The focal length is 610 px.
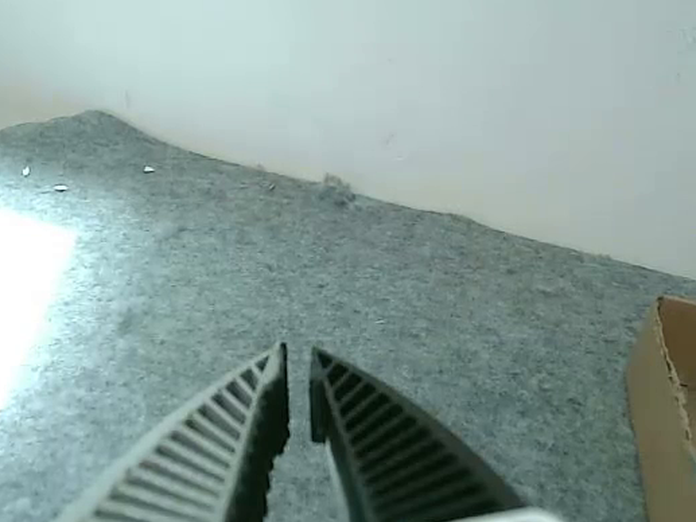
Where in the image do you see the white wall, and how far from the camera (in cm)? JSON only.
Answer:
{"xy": [462, 57], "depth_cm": 44.0}

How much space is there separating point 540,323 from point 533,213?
11.0cm

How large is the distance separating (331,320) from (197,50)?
0.960ft

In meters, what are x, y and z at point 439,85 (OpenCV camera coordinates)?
(0.069, -0.133, 0.460)

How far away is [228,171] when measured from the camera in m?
0.524

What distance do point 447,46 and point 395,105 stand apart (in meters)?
0.063

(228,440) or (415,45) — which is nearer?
(228,440)

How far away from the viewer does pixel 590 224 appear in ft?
1.543

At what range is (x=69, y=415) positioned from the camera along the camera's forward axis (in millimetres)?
298

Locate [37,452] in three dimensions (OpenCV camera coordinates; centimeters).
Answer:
(-14.2, 8.8, 28.0)

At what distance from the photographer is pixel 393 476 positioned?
0.091 meters

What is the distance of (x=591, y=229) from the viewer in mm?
472

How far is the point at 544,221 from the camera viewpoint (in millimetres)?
485

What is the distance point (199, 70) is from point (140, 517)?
51.8 cm

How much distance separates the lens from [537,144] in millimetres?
451

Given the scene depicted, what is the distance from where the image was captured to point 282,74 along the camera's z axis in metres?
0.514

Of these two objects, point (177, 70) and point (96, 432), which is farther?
point (177, 70)

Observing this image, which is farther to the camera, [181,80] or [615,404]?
[181,80]
